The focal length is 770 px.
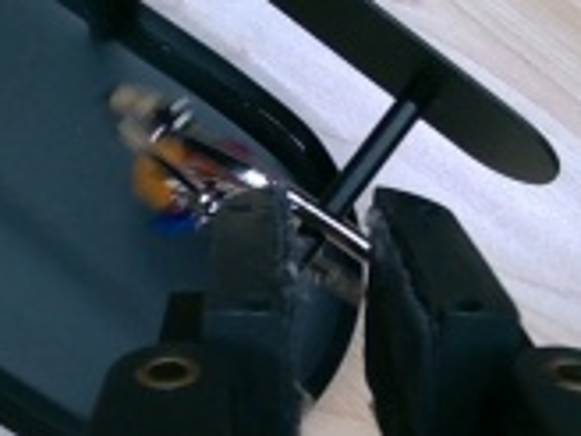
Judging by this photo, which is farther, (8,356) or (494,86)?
(494,86)

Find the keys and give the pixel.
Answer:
(175, 171)

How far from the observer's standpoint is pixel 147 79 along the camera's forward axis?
1.011ft

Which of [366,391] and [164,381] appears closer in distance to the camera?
[164,381]

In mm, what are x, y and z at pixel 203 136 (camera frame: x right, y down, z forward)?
(-35, -33, 310)

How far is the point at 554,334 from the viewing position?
33.2 centimetres

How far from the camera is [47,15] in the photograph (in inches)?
11.96

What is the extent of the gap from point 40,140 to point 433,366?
0.255m

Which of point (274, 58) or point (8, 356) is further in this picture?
point (274, 58)

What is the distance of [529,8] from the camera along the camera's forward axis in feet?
1.107

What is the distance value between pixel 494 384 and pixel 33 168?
257 mm

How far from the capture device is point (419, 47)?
0.376 feet

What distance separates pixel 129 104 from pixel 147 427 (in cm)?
25.6

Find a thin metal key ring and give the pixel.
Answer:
(320, 221)

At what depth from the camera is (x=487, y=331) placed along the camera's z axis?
0.076 meters

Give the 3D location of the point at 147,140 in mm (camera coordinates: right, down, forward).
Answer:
(-57, -31, 306)

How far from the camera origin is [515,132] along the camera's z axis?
4.68 inches

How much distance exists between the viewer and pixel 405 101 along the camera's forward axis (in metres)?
0.120
